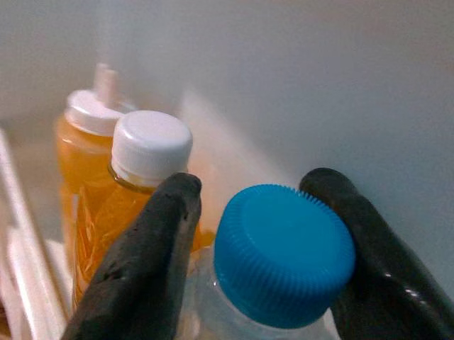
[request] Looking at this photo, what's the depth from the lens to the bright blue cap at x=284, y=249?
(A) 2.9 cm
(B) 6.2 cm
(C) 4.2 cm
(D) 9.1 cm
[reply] B
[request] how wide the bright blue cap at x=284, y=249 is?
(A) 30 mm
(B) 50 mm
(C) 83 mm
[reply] A
